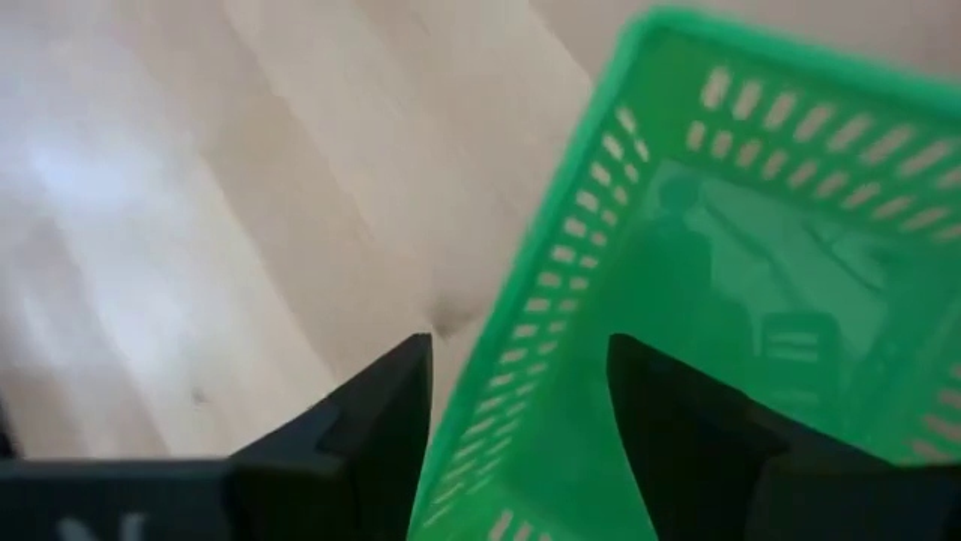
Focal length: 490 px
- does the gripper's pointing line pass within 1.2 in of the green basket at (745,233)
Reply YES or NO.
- NO
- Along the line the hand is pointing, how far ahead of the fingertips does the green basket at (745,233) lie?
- About 40 mm
